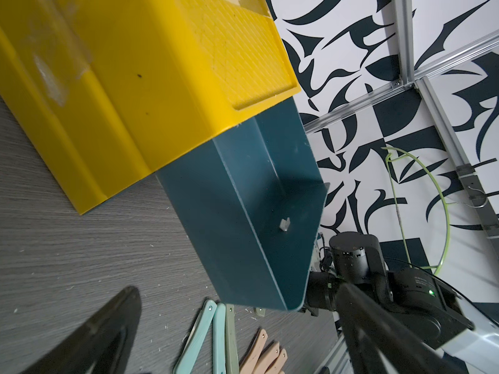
How far forward must the end effector still travel before its fingertips draw level with the yellow box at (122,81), in millimetres? Answer: 73mm.
To have my jaws aim straight at the yellow box, which way in my camera view: up or down? Answer: Up.
In which lateral direction, left or right, does the yellow box sit relative to the gripper? Answer: Left.
